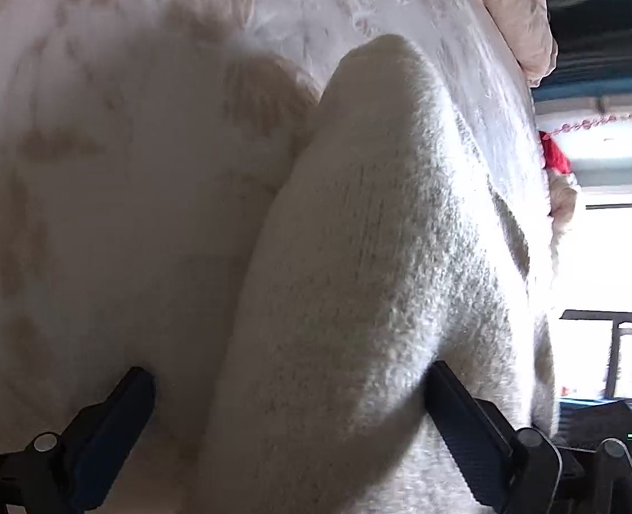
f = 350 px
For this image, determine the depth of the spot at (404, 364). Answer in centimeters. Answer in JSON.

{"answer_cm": 10.9}

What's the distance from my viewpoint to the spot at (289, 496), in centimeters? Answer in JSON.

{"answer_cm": 8.6}

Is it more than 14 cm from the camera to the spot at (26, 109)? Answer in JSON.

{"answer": false}

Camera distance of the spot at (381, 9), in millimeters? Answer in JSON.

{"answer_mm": 260}

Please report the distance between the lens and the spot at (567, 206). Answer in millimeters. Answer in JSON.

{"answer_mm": 1457}

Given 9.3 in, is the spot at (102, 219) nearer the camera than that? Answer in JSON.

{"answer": true}

